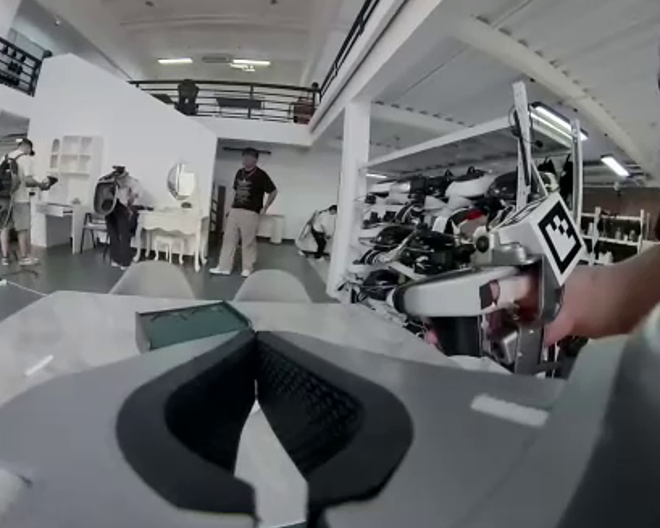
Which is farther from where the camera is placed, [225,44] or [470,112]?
[225,44]

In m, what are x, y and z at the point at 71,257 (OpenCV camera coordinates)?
(-3.658, 0.123, 2.281)

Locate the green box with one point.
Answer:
[194, 326]

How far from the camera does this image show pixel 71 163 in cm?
227.6

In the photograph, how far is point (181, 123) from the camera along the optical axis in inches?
114.25

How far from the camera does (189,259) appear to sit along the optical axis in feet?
11.249

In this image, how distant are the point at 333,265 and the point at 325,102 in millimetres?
2635

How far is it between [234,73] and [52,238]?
7689mm

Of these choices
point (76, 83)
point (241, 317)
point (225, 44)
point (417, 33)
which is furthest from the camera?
point (225, 44)

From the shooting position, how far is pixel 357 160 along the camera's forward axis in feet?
9.197

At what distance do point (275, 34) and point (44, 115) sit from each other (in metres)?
6.578

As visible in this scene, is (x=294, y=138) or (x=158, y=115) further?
(x=294, y=138)

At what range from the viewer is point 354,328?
0.856 metres

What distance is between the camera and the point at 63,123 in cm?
205.4

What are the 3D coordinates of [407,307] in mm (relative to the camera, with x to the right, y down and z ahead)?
(67, 38, 220)

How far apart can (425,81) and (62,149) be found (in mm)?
5663

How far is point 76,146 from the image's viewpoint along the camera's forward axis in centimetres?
223.2

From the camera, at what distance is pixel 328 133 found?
411.3 cm
